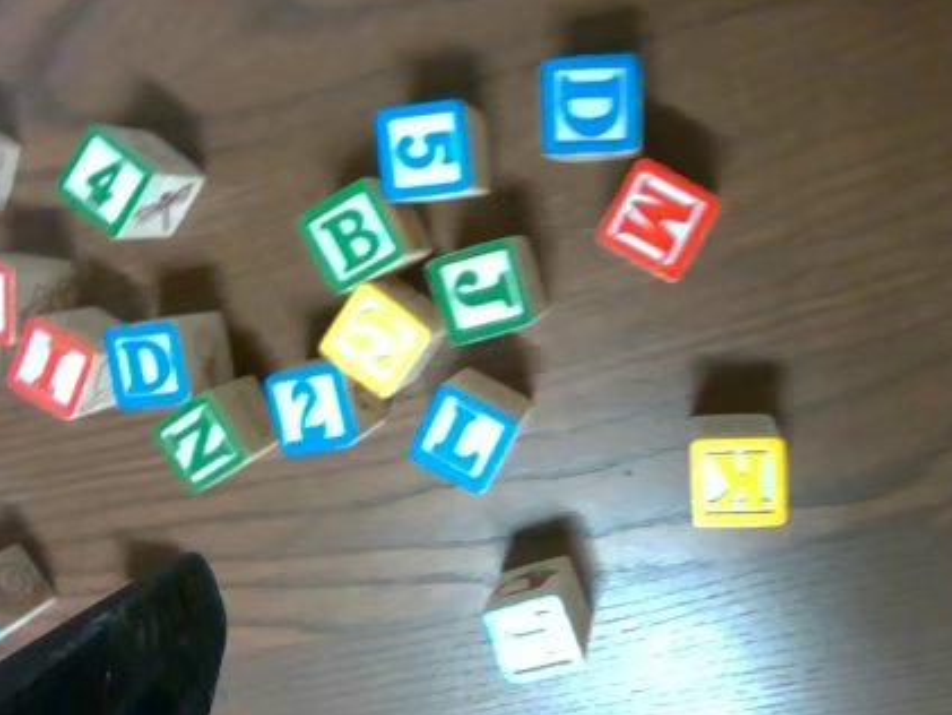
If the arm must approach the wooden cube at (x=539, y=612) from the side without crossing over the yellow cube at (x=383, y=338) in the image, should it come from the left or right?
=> right
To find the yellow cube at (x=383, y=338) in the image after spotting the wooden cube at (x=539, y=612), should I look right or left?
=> left
